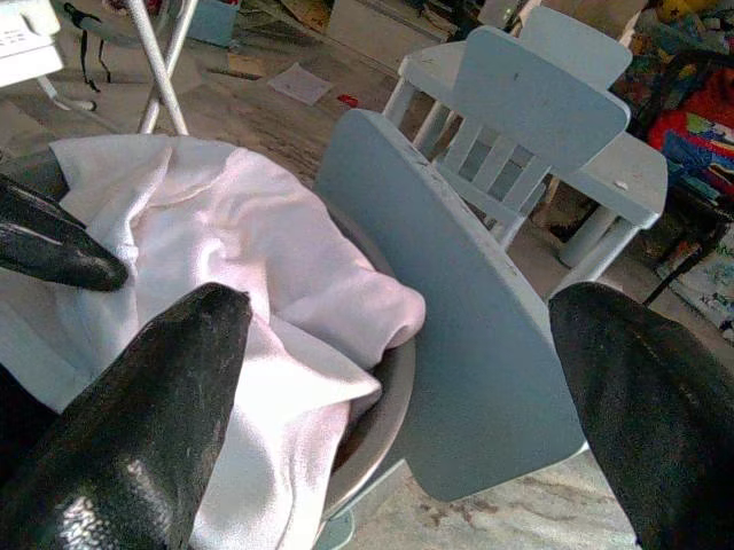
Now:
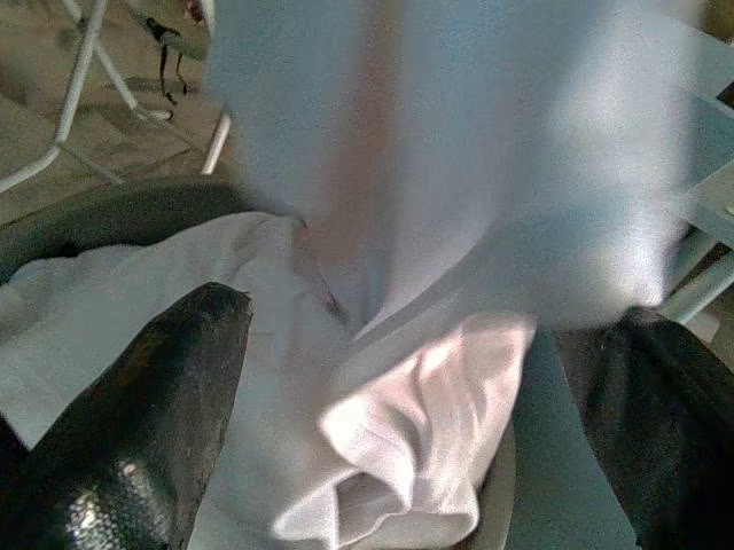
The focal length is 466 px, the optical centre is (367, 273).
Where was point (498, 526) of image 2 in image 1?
[397, 400]
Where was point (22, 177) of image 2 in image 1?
out of view
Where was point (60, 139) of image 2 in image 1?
out of view
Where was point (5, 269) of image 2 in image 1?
out of view
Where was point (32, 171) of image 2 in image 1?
out of view
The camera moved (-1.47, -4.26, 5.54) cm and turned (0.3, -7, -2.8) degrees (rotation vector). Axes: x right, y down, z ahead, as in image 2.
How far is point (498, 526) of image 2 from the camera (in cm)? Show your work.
Match in image 1: (397, 400)
Lens distortion: small
With the camera's turn undone = (397, 400) rotated by (-0.3, 7, 2.8) degrees = (449, 407)
Parallax in y = 407 − 526 = -119 px
Pixels from centre = 407 − 273 = 134 px
Depth = (focal length × move down − pixels from centre × move ahead) ÷ parallax = (466 × (-4.26) − 134 × 5.54) ÷ (-119) = (-1985.16 − 742.36) ÷ (-119) = -2727.52 ÷ (-119) = 22.9 cm
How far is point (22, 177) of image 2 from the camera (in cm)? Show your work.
Match in image 1: out of view, so can't triangulate
Estimated depth ≈ 99.1 cm
